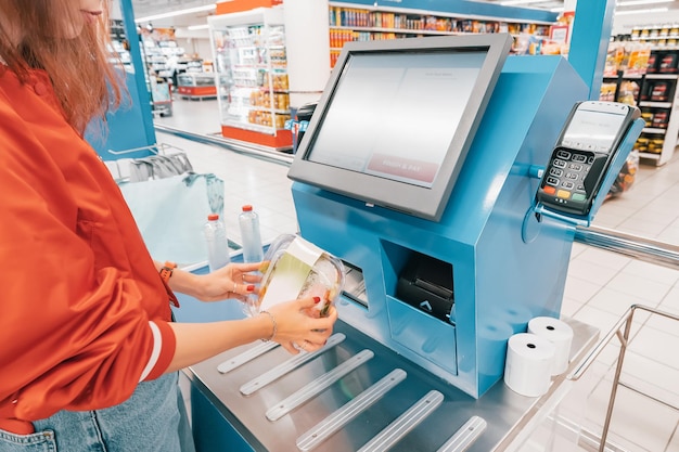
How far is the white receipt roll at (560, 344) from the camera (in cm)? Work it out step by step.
Opposite edges: (533, 317), (563, 373)
True size ≈ 14.5 cm
Size in the image = √((563 − 533)² + (373 − 317)²) = 64 px
Focal length ≈ 450 px
Distance from the camera = focal length × true size / size in the image = 450 × 14.5 / 64 = 102.0 cm
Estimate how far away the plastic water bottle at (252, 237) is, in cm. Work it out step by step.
Opposite edges: (247, 204), (254, 262)
True size ≈ 21.7 cm
Size in the image = √((254 − 247)² + (262 − 204)²) = 58 px
Distance from the camera = focal length × true size / size in the image = 450 × 21.7 / 58 = 168.4 cm
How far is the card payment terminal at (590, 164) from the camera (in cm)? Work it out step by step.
Opposite edges: (615, 102), (559, 213)
True size ≈ 22.7 cm
Size in the image = √((615 − 559)² + (213 − 102)²) = 124 px
Distance from the camera = focal length × true size / size in the image = 450 × 22.7 / 124 = 82.4 cm
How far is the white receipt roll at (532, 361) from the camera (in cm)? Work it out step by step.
Opposite edges: (528, 333), (528, 397)
True size ≈ 14.0 cm
Size in the image = 397 − 333 = 64 px
Distance from the camera = focal length × true size / size in the image = 450 × 14.0 / 64 = 98.4 cm
